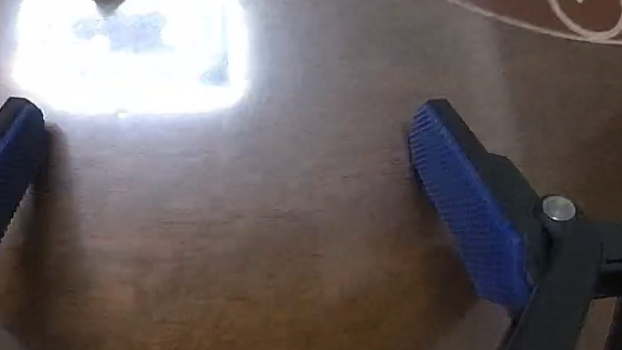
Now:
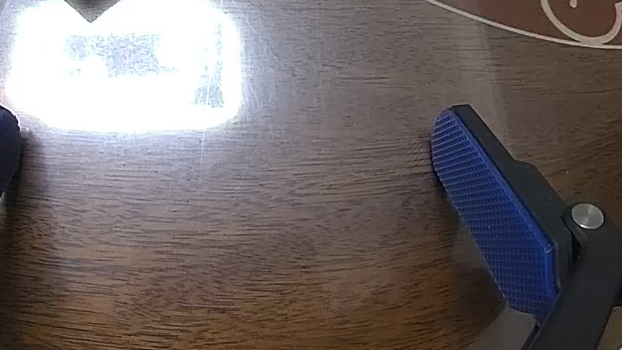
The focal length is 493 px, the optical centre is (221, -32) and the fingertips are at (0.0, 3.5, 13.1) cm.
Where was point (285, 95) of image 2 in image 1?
[300, 88]
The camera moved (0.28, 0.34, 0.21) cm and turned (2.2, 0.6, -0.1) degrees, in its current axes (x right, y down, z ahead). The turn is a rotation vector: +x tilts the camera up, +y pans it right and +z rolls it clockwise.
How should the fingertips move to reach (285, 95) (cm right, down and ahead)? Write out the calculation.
Same point in image 1: (300, 88)
Lens distortion: small
With the camera's turn undone = (300, 88) rotated by (-2.2, -0.6, 0.1) degrees = (295, 108)
Disparity in y = 108 - 95 = 13 px
Pixels from centre = 108 - (-32) = 140 px
Depth = (focal length * move down - pixels from centre * move ahead) / disparity = (493 * 0.34 - 140 * 0.21) / 13 = (167.62 - 29.4) / 13 = 138.22 / 13 = 10.6 cm
Right of the camera = (x - centre x) * depth / focal length = (285 - 221) * 10.6 / 493 = 1.4 cm
Down from the camera = (y - centre y) * depth / focal length = (95 - (-32)) * 10.6 / 493 = 2.7 cm
From the fingertips = (right, down, depth) - fingertips = (1.4, 2.7, 10.6) - (0.0, 3.5, 13.1) = (1.4, -0.8, -2.5) cm
Between the fingers? maybe
